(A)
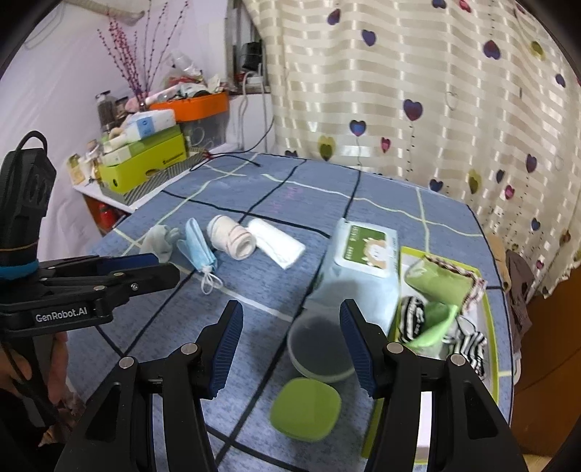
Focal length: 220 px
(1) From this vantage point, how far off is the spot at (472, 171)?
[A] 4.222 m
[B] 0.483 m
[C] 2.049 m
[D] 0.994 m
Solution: [B] 0.483 m
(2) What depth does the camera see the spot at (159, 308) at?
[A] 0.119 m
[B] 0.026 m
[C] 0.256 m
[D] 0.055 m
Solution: [C] 0.256 m
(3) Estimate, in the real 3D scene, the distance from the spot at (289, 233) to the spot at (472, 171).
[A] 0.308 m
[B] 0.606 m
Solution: [B] 0.606 m
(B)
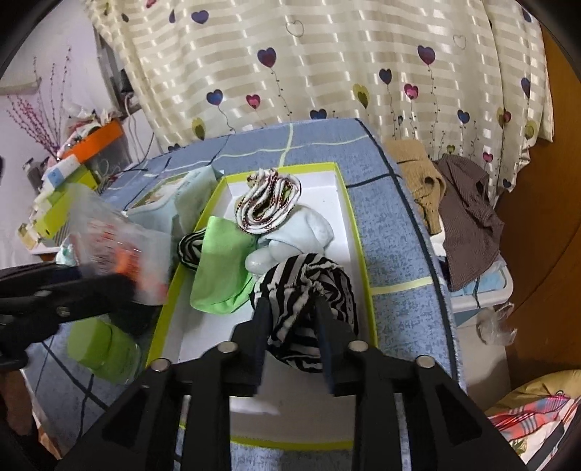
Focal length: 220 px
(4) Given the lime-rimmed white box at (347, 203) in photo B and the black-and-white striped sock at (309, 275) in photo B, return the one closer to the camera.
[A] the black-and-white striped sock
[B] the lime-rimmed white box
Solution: [A] the black-and-white striped sock
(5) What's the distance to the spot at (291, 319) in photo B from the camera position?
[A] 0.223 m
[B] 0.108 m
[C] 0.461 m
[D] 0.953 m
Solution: [B] 0.108 m
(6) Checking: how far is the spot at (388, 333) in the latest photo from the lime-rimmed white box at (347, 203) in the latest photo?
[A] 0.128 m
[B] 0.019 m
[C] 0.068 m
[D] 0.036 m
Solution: [A] 0.128 m
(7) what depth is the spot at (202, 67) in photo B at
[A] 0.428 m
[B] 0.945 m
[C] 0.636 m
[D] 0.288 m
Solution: [A] 0.428 m
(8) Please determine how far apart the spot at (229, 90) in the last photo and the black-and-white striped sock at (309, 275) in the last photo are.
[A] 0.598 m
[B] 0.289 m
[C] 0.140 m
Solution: [A] 0.598 m
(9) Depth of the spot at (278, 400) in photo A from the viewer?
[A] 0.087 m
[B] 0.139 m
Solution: [B] 0.139 m
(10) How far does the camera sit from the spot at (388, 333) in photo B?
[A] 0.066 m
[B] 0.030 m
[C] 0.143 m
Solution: [C] 0.143 m
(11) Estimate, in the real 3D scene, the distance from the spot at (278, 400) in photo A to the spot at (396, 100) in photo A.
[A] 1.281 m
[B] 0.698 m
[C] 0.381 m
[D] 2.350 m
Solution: [B] 0.698 m
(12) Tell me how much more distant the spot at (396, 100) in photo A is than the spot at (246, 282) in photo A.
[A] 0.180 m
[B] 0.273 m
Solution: [A] 0.180 m
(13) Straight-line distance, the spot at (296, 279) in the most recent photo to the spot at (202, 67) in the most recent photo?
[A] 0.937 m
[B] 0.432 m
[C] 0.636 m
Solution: [C] 0.636 m
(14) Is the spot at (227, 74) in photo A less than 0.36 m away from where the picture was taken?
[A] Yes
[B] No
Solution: [B] No
